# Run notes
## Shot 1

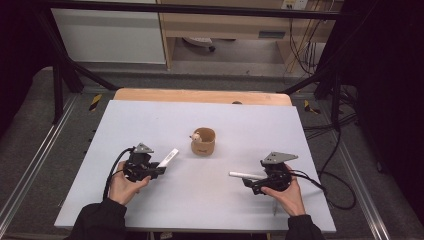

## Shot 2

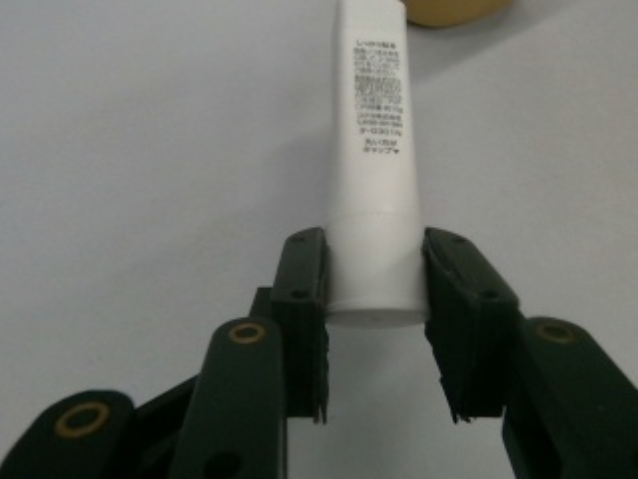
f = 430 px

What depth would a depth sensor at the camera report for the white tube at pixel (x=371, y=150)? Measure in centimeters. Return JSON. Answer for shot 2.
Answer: {"result_cm": 8.7}
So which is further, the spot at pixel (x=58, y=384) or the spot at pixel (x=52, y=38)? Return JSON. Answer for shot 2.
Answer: {"result": "spot at pixel (x=52, y=38)"}
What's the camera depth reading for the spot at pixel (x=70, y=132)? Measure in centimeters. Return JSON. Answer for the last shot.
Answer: {"result_cm": 14.7}
